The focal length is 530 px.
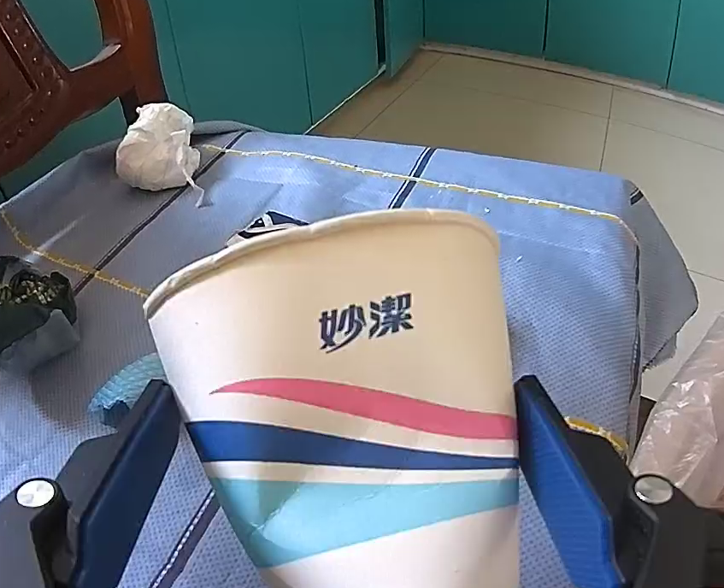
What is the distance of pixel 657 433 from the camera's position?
5.92 inches

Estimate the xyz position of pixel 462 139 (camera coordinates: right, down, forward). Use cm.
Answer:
(25.6, -38.6, 127.2)

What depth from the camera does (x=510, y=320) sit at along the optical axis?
25.8cm

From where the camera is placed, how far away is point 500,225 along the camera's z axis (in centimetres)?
31.2

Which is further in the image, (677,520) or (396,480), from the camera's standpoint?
(396,480)

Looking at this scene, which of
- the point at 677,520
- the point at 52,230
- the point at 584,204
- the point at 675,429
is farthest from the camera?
the point at 52,230

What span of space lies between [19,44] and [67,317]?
212mm

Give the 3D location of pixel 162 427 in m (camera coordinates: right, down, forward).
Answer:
(-0.043, 0.030, 0.106)

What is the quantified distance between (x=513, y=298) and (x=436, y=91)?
135.9 centimetres

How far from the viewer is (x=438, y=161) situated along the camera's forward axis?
0.37 meters

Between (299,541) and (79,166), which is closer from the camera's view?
(299,541)

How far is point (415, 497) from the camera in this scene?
0.09 m

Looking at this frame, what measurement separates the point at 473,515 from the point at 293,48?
1.14 m

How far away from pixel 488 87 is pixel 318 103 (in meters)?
0.58

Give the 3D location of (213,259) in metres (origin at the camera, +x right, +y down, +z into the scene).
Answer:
(-0.032, -0.007, 0.109)

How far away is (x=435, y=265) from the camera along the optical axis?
0.11m

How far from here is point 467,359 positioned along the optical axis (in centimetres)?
10.5

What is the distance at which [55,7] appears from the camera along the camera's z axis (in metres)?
0.53

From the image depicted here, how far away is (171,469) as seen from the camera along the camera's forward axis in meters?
0.21

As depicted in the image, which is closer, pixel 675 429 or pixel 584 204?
pixel 675 429

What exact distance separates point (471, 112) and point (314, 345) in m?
1.40

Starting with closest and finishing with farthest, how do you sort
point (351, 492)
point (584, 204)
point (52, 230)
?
point (351, 492), point (584, 204), point (52, 230)

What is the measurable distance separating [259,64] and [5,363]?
0.90 metres
